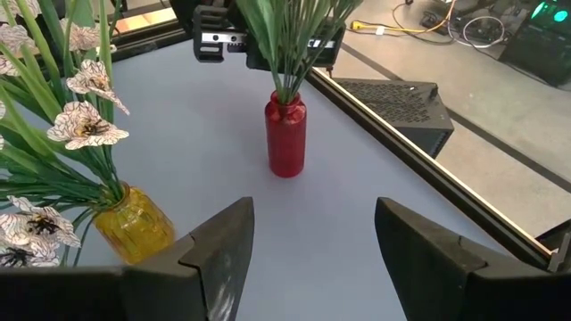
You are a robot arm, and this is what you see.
Suppose the picture is mirrored left-to-right. Is the yellow vase at [135, 224] then to the right or left of the red vase at [285, 144]? Answer: right
Would you agree or disagree that, from the camera's view, the yellow vase at [135, 224] is not on the gripper's right? Answer: agree
